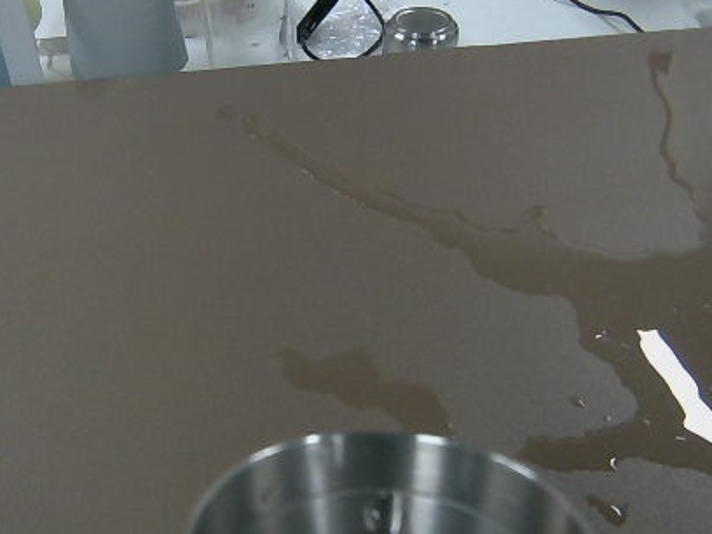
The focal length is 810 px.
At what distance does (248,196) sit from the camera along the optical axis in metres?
0.372

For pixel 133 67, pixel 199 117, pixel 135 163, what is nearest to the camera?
pixel 135 163

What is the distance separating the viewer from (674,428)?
276 mm

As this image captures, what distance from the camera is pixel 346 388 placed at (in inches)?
11.28

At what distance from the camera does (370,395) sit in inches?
11.21

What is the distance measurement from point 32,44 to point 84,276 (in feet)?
0.684

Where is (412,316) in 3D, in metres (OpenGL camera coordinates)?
(0.022, -0.019, -0.315)

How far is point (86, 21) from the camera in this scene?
47.5cm

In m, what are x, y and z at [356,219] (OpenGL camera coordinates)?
(0.000, 0.021, -0.361)

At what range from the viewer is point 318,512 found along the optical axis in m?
0.207

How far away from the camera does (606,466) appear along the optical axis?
26.4cm

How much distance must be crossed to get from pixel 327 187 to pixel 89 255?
0.111m

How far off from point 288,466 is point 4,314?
166 millimetres

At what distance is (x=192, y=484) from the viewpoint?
25.5 centimetres

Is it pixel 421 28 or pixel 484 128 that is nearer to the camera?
pixel 484 128

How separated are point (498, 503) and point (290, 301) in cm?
14.0

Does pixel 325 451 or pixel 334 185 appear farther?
pixel 334 185

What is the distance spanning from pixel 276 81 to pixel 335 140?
6.8 centimetres

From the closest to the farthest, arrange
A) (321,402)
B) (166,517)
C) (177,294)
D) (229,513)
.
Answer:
(229,513) → (166,517) → (321,402) → (177,294)

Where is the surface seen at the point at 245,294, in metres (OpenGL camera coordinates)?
(-0.044, -0.011, -0.323)

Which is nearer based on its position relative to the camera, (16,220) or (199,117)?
(16,220)

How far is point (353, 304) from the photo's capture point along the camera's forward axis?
1.047ft
